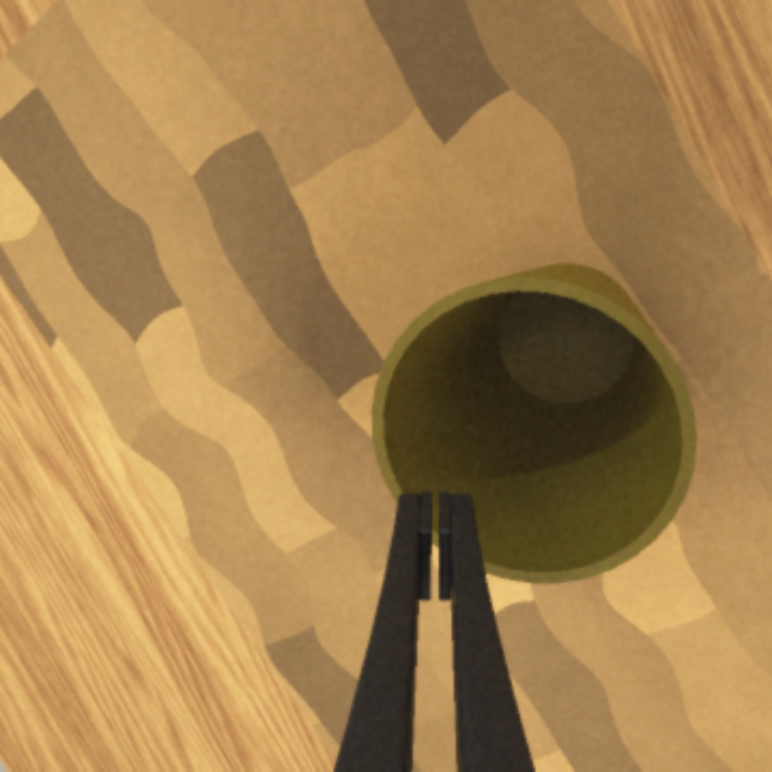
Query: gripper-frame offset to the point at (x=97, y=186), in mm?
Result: left: 133; up: 71; forward: 164
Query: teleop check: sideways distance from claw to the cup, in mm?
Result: right: 35
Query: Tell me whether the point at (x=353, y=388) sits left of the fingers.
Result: Yes.
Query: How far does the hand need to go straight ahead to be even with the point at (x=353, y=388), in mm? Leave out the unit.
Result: 143
